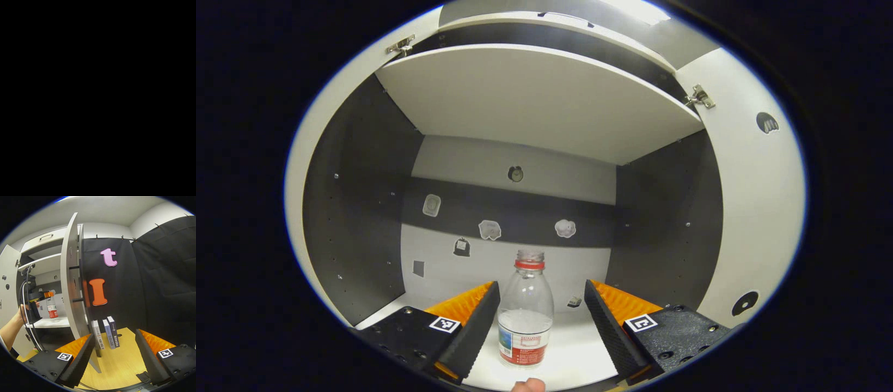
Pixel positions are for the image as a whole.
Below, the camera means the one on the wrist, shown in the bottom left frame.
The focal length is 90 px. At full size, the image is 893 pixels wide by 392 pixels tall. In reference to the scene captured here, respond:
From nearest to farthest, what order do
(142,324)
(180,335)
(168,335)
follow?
(180,335), (168,335), (142,324)

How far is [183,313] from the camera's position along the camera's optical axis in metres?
0.510

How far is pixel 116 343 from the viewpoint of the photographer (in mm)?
550

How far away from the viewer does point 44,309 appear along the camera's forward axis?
2.327 feet

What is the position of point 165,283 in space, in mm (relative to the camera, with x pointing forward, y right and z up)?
(691, 683, 130)

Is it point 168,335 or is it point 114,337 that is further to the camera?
point 168,335

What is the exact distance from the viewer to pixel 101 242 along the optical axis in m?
0.953

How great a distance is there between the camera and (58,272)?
723 millimetres

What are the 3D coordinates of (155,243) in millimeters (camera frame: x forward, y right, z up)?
(690, 628, 681)

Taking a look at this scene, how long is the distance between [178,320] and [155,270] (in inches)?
26.58

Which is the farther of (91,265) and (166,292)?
(91,265)

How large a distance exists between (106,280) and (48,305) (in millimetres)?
639

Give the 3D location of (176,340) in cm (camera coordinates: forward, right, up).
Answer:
(52.9, 83.6, -58.8)

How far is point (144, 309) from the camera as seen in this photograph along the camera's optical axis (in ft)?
3.104

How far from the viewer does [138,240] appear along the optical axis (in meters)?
0.934

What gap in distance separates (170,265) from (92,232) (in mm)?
1157

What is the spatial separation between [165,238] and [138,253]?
46.6cm

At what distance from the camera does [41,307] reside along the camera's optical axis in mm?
706

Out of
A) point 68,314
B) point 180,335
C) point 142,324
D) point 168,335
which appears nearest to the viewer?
point 68,314

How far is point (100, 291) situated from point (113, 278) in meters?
0.210

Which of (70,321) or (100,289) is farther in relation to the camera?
(100,289)

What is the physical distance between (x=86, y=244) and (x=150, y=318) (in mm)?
1309

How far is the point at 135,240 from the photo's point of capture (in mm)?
982
